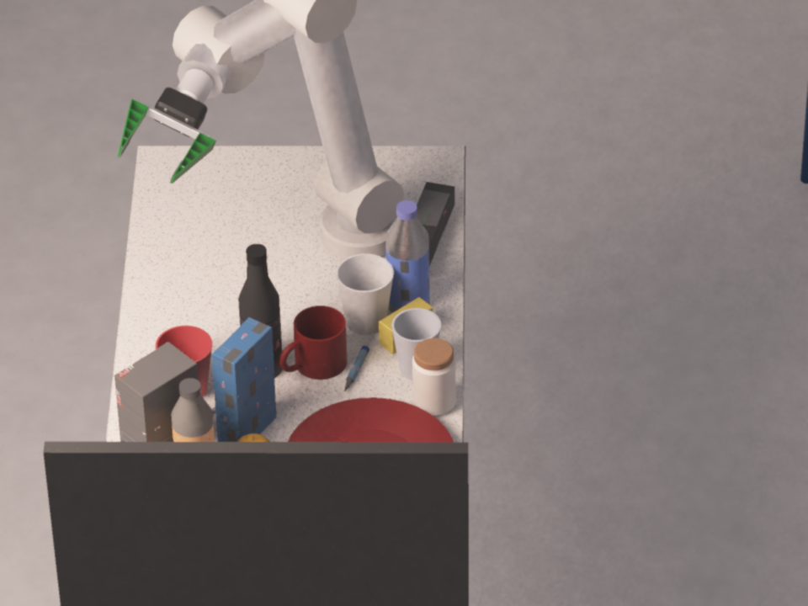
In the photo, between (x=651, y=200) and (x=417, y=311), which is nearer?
(x=417, y=311)

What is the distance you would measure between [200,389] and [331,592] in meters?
0.457

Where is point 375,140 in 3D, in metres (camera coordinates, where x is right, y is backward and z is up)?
(-0.054, -7.083, 0.312)

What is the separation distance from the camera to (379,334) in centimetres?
545.5

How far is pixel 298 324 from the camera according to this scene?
5413mm

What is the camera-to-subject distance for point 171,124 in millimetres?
5309

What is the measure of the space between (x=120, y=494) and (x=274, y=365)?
0.733 m

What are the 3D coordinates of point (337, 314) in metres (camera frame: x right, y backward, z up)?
(-0.098, -5.413, -0.017)

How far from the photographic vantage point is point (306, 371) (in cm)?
541.1

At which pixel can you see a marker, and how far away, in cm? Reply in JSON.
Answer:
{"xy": [357, 366], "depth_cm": 541.7}

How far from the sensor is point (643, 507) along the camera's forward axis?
634.4 centimetres

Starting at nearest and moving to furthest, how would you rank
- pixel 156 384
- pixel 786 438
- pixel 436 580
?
pixel 436 580 → pixel 156 384 → pixel 786 438

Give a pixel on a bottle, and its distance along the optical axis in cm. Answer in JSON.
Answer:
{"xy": [407, 257], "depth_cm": 543.1}

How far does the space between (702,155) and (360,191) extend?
64.64 inches

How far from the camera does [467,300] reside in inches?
265.41

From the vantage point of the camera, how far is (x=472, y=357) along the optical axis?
663.0 cm

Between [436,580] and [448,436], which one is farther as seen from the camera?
[448,436]

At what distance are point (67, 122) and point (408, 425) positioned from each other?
1.999 metres

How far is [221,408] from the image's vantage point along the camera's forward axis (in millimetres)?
5260
